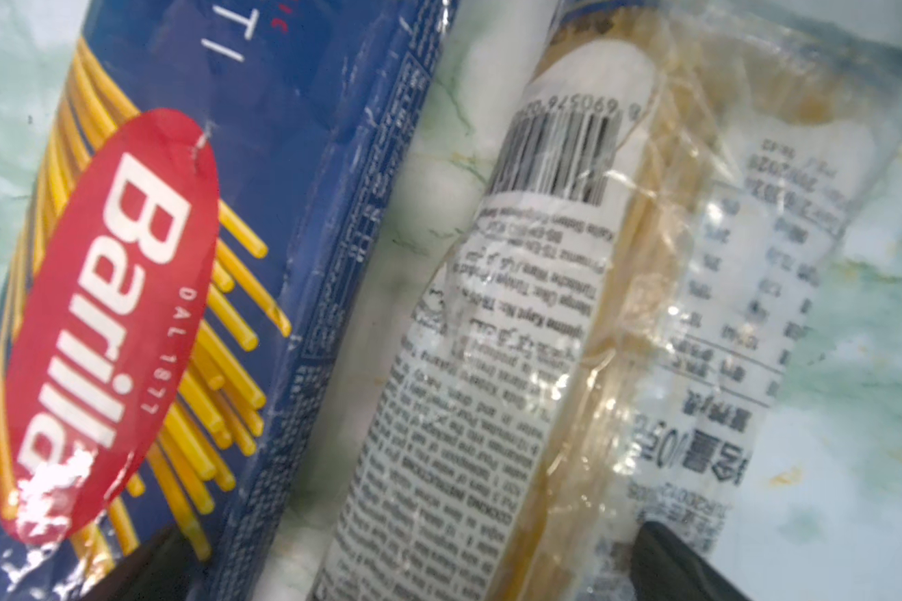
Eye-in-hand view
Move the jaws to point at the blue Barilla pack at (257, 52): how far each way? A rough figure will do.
Move 27 mm to the left and 87 mm up.
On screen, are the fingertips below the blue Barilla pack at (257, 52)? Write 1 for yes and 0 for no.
1.
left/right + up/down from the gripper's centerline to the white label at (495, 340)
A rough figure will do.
20 mm to the right and 39 mm up to line up with the white label at (495, 340).
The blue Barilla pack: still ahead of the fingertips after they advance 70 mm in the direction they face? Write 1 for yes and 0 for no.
0
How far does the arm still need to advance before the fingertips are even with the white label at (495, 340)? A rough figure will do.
16 mm more.
